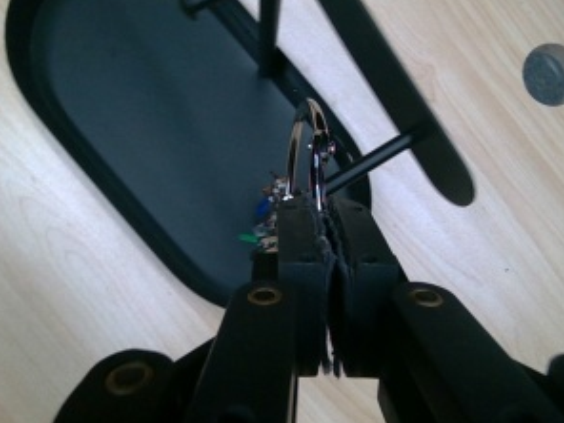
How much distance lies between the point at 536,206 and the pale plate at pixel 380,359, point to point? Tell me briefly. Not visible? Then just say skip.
skip
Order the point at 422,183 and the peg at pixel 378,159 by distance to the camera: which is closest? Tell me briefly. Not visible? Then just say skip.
It looks like the peg at pixel 378,159 is nearer.
